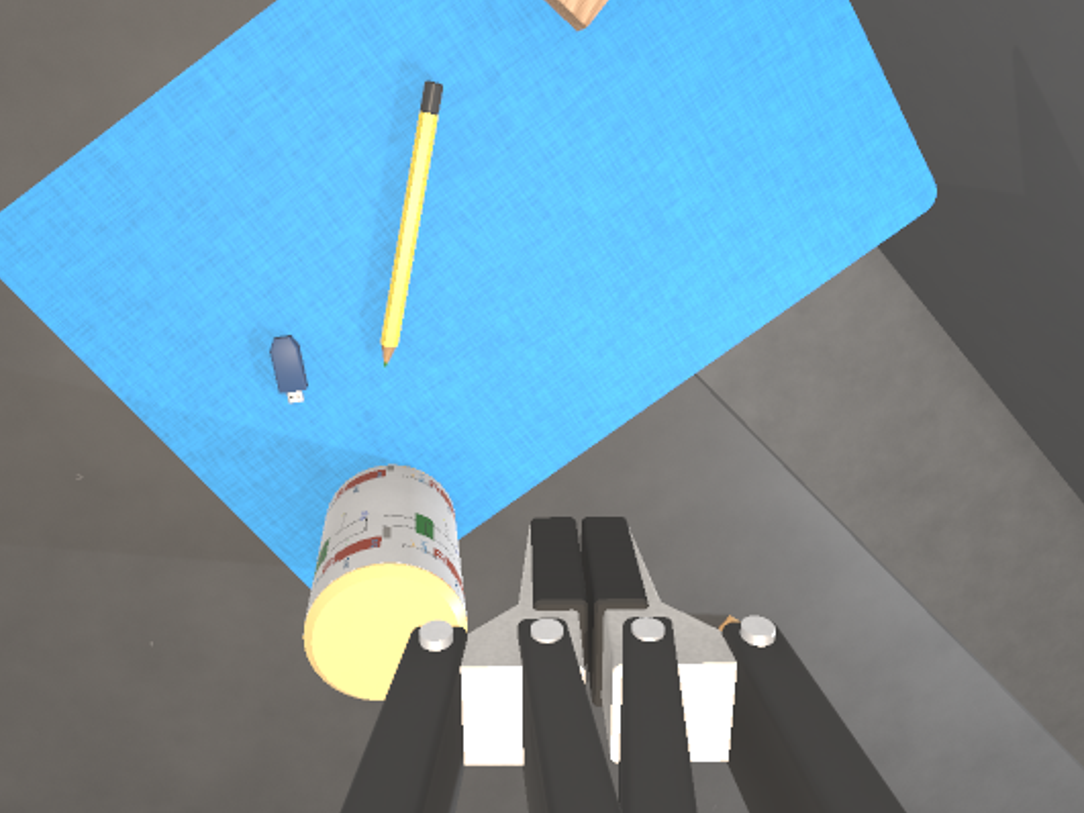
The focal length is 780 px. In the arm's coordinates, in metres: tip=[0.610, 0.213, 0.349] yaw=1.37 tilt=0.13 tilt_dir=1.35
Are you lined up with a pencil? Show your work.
Pencil: at (411, 217)
Where the gripper would land: (465, 261)
Offset right in the image: about -0.029 m
Offset up in the image: about 0.025 m
Image right, in the arm's axes = (cos(yaw), sin(yaw)) = (cos(1.37), sin(1.37)) = (0.199, 0.980)
Image up, in the arm's axes = (-sin(yaw), cos(yaw)) = (-0.980, 0.199)
Move = offset right * image right + offset up * image up = -0.029 * (0.199, 0.980) + 0.025 * (-0.980, 0.199) = (-0.030, -0.023) m
Target = tip + move = (0.610, 0.213) + (-0.030, -0.023) = (0.580, 0.190) m
Distance to move = sqrt((-0.030)^2 + (-0.023)^2) = 0.038 m
Lined up (within 0.02 m)? 0.038 >= 0.02, so no
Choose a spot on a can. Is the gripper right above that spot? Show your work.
Can: at (380, 577)
Where the gripper would land: (465, 261)
Offset right in the image: about -0.048 m
Offset up in the image: about -0.118 m
Image right, in the arm's axes = (cos(yaw), sin(yaw)) = (cos(1.37), sin(1.37)) = (0.199, 0.980)
Image up, in the arm's axes = (-sin(yaw), cos(yaw)) = (-0.980, 0.199)
Move = offset right * image right + offset up * image up = -0.048 * (0.199, 0.980) + (-0.118) * (-0.980, 0.199) = (0.106, -0.071) m
Target = tip + move = (0.610, 0.213) + (0.106, -0.071) = (0.716, 0.142) m
Distance to move = sqrt(0.106^2 + (-0.071)^2) = 0.128 m
Lined up (within 0.02 m)? 0.128 >= 0.02, so no
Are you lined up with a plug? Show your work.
Plug: at (288, 368)
Where the gripper would land: (465, 261)
Offset right in the image: about -0.096 m
Offset up in the image: about -0.053 m
Image right, in the arm's axes = (cos(yaw), sin(yaw)) = (cos(1.37), sin(1.37)) = (0.199, 0.980)
Image up, in the arm's axes = (-sin(yaw), cos(yaw)) = (-0.980, 0.199)
Move = offset right * image right + offset up * image up = -0.096 * (0.199, 0.980) + (-0.053) * (-0.980, 0.199) = (0.033, -0.105) m
Target = tip + move = (0.610, 0.213) + (0.033, -0.105) = (0.643, 0.108) m
Distance to move = sqrt(0.033^2 + (-0.105)^2) = 0.110 m
Lined up (within 0.02 m)? 0.110 >= 0.02, so no
